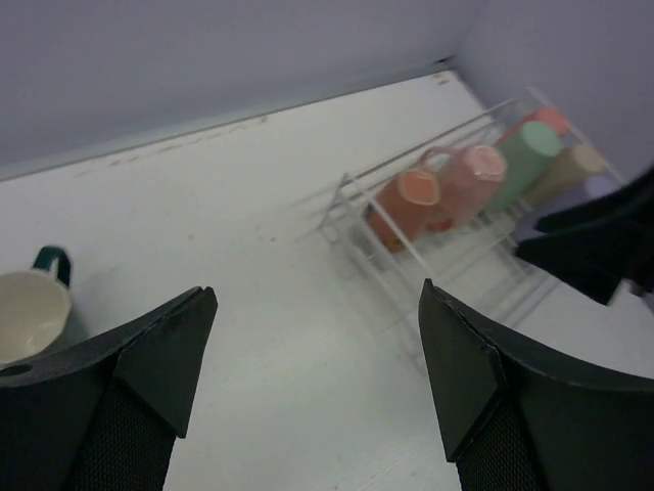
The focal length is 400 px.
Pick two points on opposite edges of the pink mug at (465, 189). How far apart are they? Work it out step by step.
True size ~ 9.8 cm
Opposite edges: (461, 149), (469, 220)
Size in the image = sqrt((469 - 461)**2 + (220 - 149)**2) = 71 px
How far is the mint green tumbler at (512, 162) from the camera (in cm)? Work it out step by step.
True size ~ 6.8 cm
Opposite edges: (498, 148), (532, 182)
Size in the image = sqrt((532 - 498)**2 + (182 - 148)**2) = 48 px
Distance from the camera = focal length * true size / size in the image = 400 * 6.8 / 48 = 56.7 cm
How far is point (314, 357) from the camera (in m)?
0.496
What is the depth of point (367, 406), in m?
0.487
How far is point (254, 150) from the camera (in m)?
0.610
